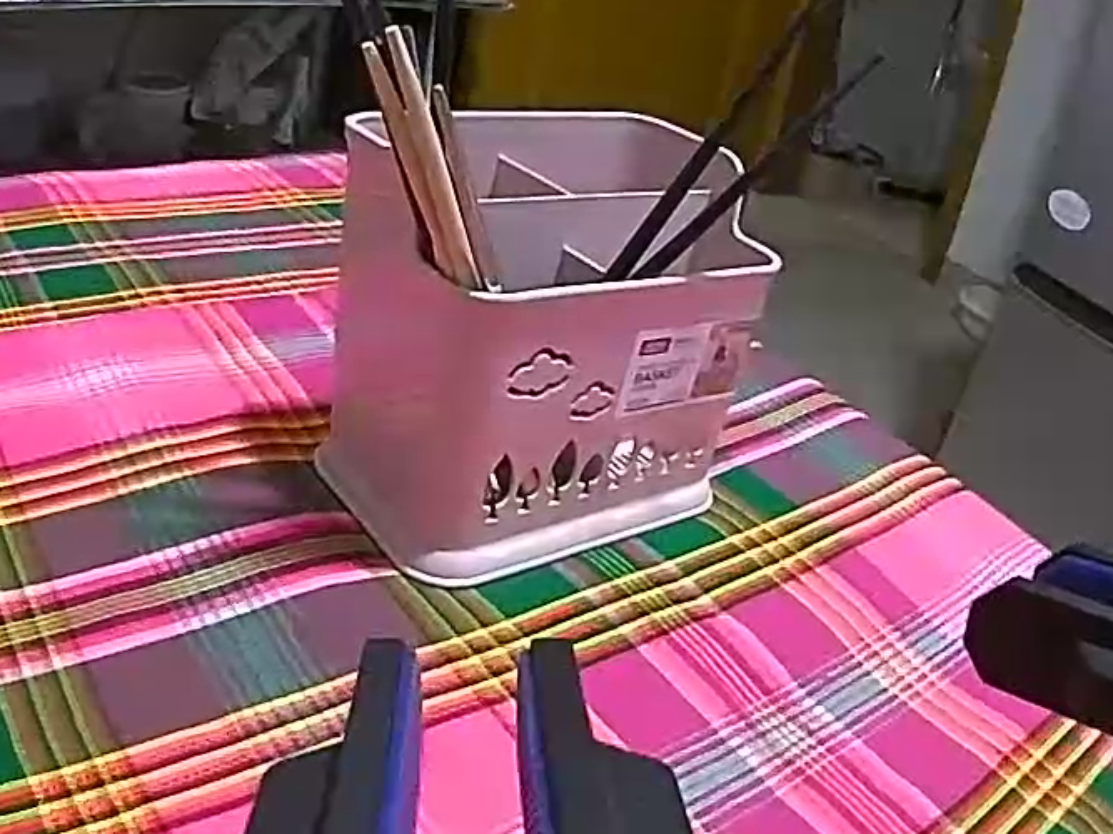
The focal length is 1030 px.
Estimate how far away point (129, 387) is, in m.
0.42
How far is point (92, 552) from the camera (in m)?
0.34
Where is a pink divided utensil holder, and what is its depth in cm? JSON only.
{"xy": [523, 422], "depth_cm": 33.9}
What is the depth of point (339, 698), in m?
0.30
